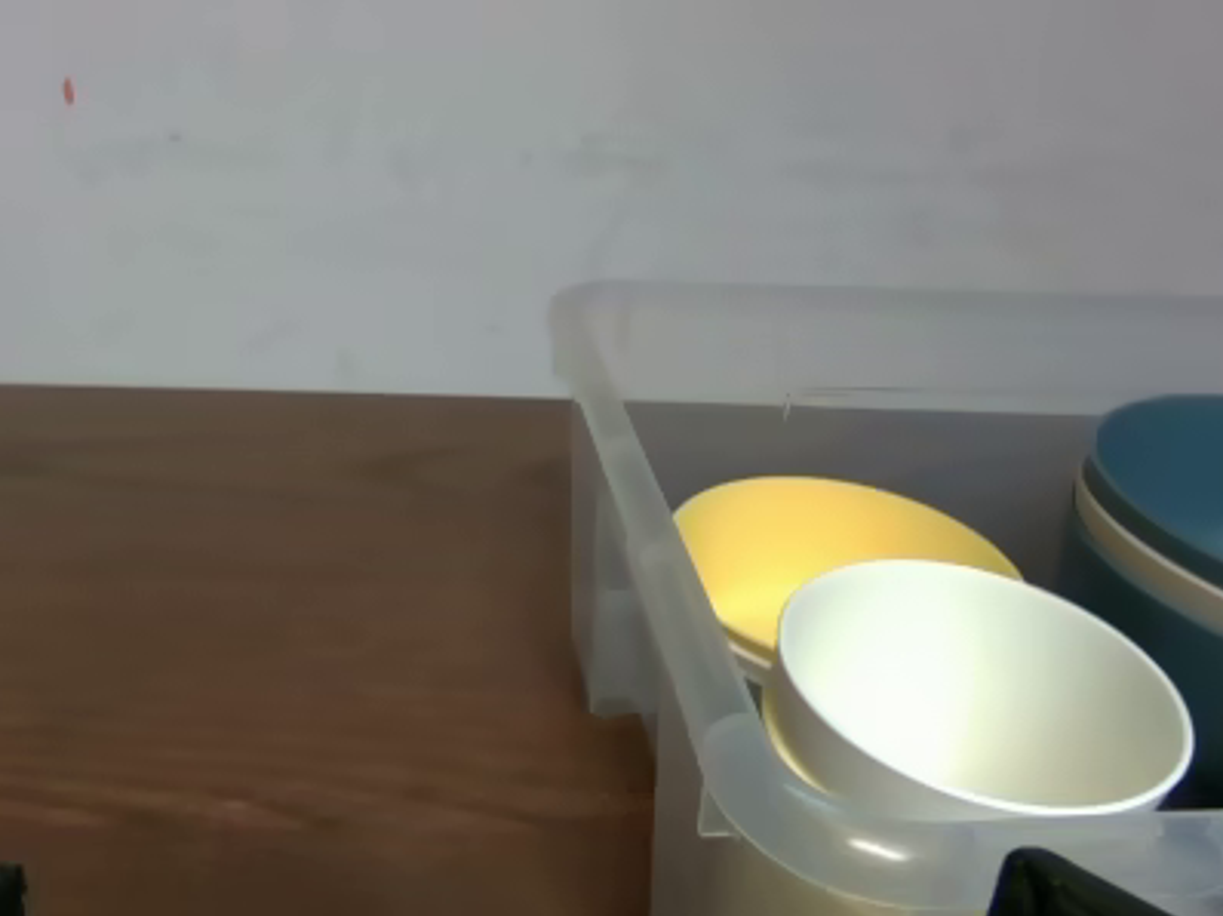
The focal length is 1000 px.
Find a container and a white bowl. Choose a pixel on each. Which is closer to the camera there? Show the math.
Container: at (923, 394), depth ≈ 39.8 cm
White bowl: at (969, 702), depth ≈ 21.4 cm
Comparison: 21.4 < 39.8
Closer to the camera: white bowl
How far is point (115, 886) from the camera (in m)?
0.297
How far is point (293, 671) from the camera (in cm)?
38.7
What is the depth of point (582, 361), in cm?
30.5
